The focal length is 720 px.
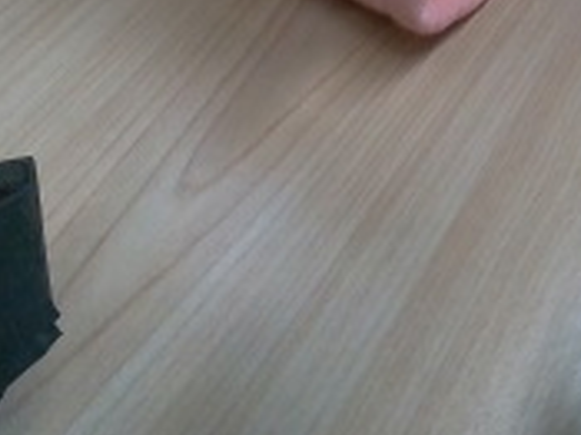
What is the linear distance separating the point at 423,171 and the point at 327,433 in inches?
2.09

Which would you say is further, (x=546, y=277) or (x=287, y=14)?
(x=287, y=14)

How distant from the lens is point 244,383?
11.9 cm

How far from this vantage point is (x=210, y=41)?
160 mm

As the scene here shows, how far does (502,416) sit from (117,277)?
6.9 cm

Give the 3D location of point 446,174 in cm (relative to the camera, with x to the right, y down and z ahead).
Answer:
(3.0, -0.8, 13.9)

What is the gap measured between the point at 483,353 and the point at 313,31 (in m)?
0.081

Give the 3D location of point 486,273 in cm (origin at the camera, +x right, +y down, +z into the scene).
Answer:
(3.5, 1.0, 12.7)

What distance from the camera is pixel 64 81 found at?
156mm

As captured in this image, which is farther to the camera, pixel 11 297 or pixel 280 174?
pixel 280 174

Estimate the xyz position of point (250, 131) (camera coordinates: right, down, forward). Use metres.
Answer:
(-0.008, -0.018, 0.147)

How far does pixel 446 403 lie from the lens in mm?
116

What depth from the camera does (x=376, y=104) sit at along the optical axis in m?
0.148

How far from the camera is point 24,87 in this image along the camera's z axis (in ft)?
0.511

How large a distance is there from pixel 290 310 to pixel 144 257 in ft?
0.094

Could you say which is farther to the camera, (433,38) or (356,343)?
(433,38)

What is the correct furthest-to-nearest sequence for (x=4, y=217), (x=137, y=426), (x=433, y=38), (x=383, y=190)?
(x=433, y=38), (x=383, y=190), (x=137, y=426), (x=4, y=217)

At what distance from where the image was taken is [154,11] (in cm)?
16.7

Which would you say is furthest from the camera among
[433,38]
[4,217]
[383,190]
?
[433,38]

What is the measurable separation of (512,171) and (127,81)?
8.2 centimetres

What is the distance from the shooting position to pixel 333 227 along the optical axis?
0.439 feet

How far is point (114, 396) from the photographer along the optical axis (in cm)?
11.9
